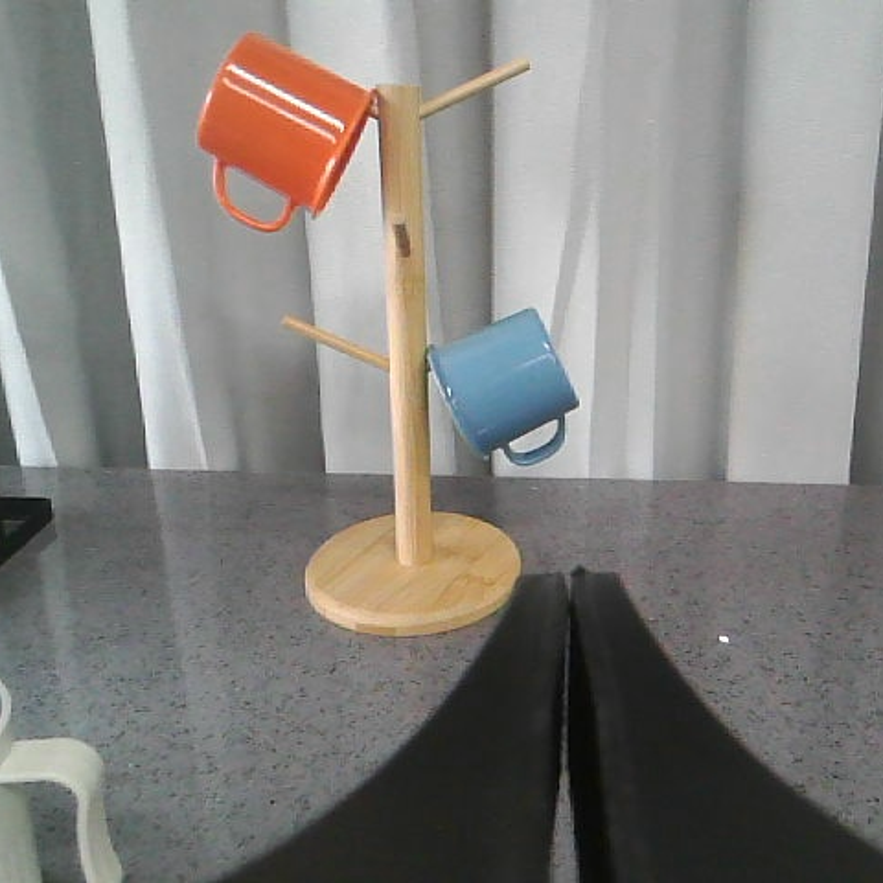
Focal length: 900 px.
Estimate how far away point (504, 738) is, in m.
0.075
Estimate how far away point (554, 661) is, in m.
0.090
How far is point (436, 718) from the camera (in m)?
0.079
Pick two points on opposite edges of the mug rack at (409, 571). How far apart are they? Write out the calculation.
Real size ~ 29.3 cm
Edge pixels: (398, 635), (408, 85)
Size in pixels = sqrt((408 - 398)**2 + (635 - 85)**2) = 550 px
